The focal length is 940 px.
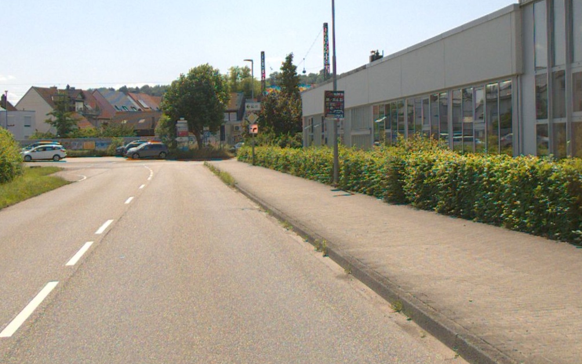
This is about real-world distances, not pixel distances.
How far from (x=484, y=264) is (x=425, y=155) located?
850cm

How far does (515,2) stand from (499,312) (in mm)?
14973

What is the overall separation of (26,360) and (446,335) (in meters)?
3.21

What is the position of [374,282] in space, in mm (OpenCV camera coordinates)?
(902, 1034, 10213)

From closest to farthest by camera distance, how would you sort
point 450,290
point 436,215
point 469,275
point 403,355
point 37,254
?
point 403,355
point 450,290
point 469,275
point 37,254
point 436,215

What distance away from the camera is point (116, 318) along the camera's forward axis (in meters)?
8.38

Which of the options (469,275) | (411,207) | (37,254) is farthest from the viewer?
(411,207)

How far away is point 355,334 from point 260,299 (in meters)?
1.86

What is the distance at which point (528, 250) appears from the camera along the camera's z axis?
11419mm

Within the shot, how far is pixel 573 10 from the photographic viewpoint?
2172cm

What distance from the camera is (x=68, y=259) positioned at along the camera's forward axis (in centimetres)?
1271

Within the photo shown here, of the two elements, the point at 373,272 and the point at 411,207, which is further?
the point at 411,207

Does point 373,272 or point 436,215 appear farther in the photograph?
point 436,215

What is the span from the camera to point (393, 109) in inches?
1369

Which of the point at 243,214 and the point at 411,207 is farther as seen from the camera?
the point at 243,214

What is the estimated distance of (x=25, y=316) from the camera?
27.6ft

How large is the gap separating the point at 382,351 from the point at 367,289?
277 centimetres

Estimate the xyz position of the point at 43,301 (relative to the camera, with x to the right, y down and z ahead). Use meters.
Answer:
(-2.45, 1.13, 9.22)

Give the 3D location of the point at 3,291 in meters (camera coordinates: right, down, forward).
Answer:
(-3.07, 1.12, 9.92)

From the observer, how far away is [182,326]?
795 cm

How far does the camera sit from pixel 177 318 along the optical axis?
831cm

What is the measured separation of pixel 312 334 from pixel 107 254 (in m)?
6.15

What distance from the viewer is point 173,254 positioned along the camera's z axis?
13.1 metres
